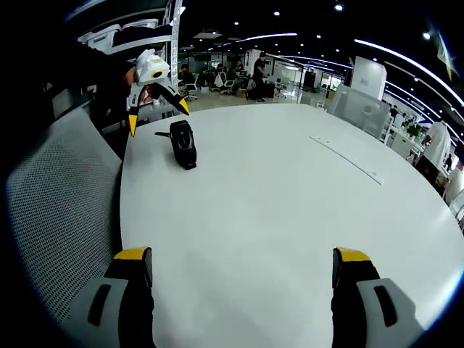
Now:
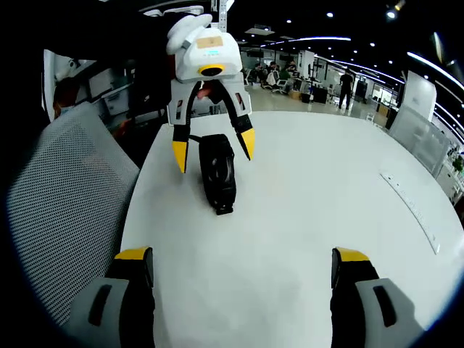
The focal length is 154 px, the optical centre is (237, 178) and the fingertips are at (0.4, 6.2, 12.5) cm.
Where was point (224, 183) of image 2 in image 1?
[188, 148]
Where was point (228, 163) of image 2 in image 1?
[190, 135]
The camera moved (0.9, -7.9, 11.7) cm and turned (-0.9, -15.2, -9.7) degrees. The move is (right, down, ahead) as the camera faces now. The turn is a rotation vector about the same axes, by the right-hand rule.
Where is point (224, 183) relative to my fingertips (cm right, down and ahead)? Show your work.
Same point in image 1: (188, 148)
Lens distortion: too large to triangulate
Estimated depth ≈ 20.2 cm
Right of the camera = (x − centre x) × depth ÷ focal length = (224 − 237) × 20.2 ÷ 154 = -1.7 cm
Down from the camera = (y − centre y) × depth ÷ focal length = (183 − 178) × 20.2 ÷ 154 = 0.7 cm
Offset = (right, down, depth) − fingertips = (-1.7, 0.7, 20.2) − (0.4, 6.2, 12.5) = (-2.1, -5.5, 7.7) cm
Between the fingers? no
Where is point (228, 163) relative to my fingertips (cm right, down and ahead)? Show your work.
Same point in image 1: (190, 135)
Lens distortion: too large to triangulate
Estimated depth ≈ 20.1 cm
Right of the camera = (x − centre x) × depth ÷ focal length = (228 − 237) × 20.1 ÷ 154 = -1.2 cm
Down from the camera = (y − centre y) × depth ÷ focal length = (163 − 178) × 20.1 ÷ 154 = -2.0 cm
Offset = (right, down, depth) − fingertips = (-1.2, -2.0, 20.1) − (0.4, 6.2, 12.5) = (-1.6, -8.2, 7.6) cm
Between the fingers? no
